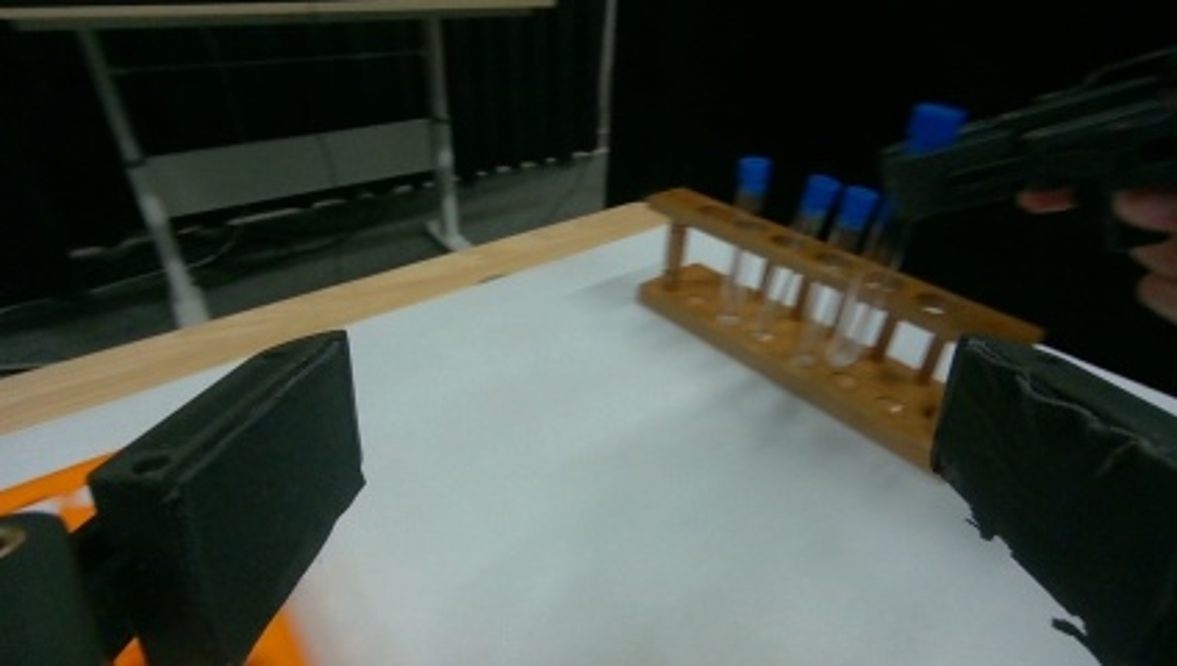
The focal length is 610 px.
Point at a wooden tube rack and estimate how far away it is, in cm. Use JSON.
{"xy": [881, 395], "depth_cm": 35.7}
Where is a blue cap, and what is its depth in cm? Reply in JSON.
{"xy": [936, 117], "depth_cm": 22.1}
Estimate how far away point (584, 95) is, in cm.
256.0
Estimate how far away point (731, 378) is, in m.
0.389
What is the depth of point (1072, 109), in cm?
22.2
